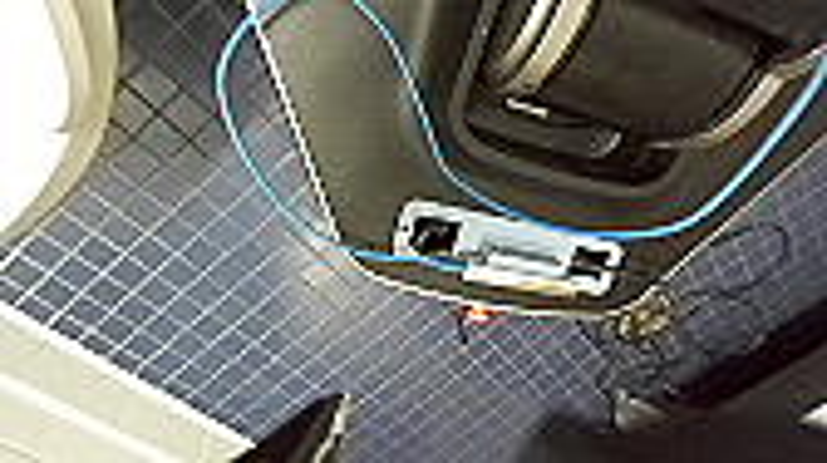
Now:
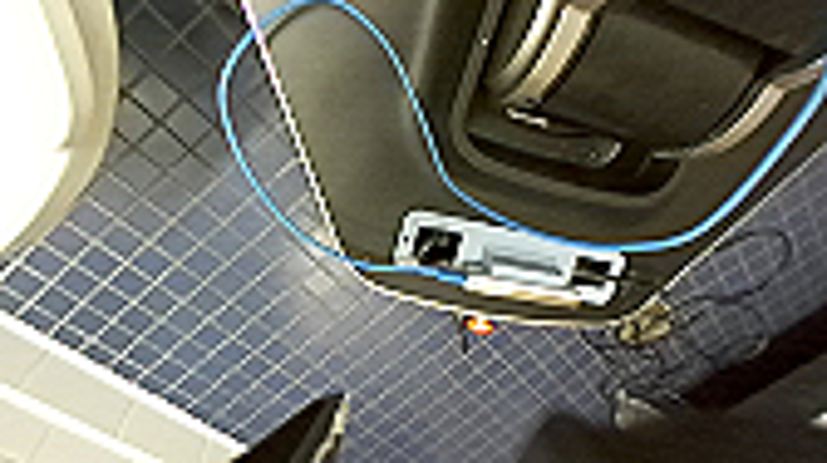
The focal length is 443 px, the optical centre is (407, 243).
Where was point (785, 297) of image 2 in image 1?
[782, 293]
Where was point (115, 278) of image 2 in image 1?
[114, 268]
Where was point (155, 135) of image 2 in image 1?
[153, 125]
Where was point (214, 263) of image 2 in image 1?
[213, 254]
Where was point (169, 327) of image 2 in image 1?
[169, 318]
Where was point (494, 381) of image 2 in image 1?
[493, 374]
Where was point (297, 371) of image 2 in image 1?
[297, 362]
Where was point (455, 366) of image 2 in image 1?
[454, 358]
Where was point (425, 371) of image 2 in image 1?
[425, 362]
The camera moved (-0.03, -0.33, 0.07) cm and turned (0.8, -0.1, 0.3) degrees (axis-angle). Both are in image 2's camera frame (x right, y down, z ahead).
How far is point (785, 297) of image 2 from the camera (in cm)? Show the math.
In image 1: (782, 293)
Lens distortion: small
Corrected for the turn = (782, 293) rotated by (-0.8, 0.1, -0.3) degrees = (784, 297)
Parallax in x = 784 − 785 = -1 px, too small to triangulate
Depth by eye ≈ 101.8 cm
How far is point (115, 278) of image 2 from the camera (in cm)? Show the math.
In image 1: (114, 268)
Lens distortion: small
Corrected for the turn = (114, 268) rotated by (-0.8, 0.1, -0.3) degrees = (115, 276)
Parallax in y = 276 − 278 = -2 px, too small to triangulate
Depth by eye ≈ 69.4 cm
